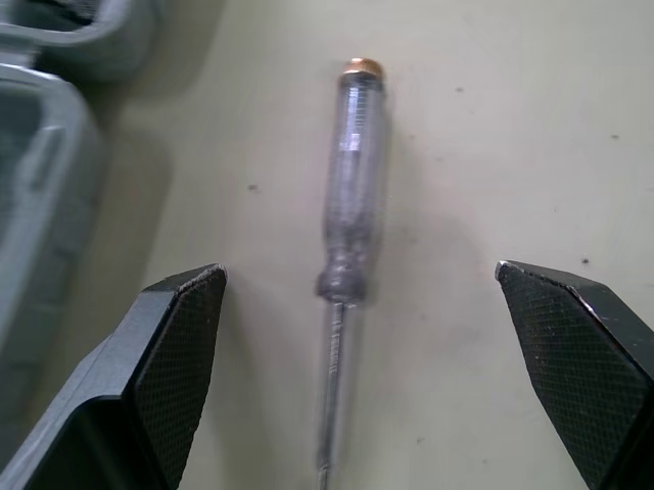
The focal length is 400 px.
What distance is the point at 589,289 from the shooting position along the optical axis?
0.074 meters

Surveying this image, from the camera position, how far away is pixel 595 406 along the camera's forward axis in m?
0.067

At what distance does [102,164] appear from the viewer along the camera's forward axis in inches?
4.22

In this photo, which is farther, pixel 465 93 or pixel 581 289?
pixel 465 93

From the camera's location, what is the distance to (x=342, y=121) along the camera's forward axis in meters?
0.112

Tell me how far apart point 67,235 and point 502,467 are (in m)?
0.119

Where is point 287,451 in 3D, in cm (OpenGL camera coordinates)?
(-1.1, -4.8, -9.4)

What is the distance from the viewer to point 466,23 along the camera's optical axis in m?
0.135

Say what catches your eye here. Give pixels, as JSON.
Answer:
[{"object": "clear-handled screwdriver", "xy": [353, 153]}]

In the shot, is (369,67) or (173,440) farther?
(369,67)

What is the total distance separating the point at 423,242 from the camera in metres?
0.111

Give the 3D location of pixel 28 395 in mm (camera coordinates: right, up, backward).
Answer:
(-68, -33, -88)

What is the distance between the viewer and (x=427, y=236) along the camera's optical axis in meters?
0.112

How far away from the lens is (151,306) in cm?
7.1

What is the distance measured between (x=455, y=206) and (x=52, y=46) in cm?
11.2

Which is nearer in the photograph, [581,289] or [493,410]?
[581,289]

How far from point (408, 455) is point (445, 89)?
10.6cm

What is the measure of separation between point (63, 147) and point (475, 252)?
0.109 meters
